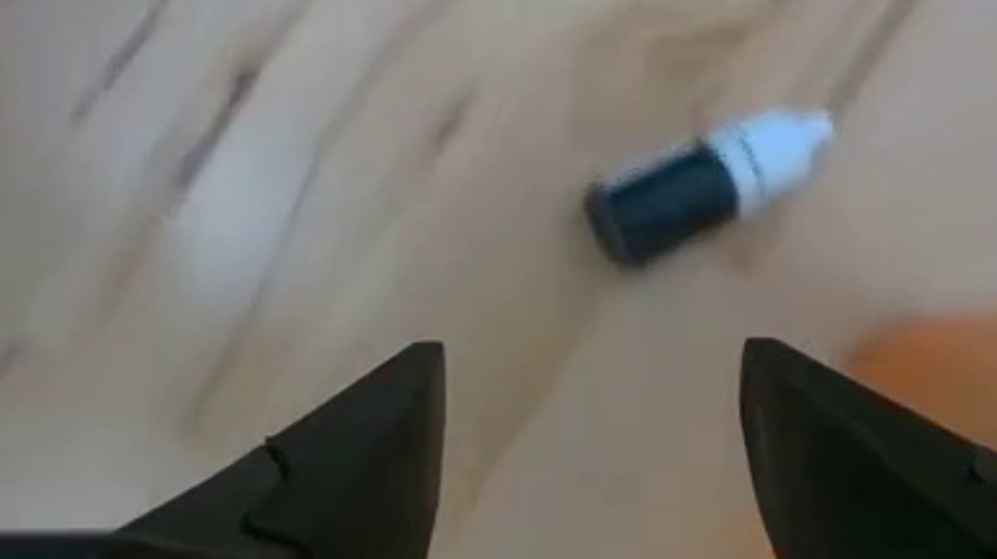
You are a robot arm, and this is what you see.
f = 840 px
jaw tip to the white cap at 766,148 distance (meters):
0.066
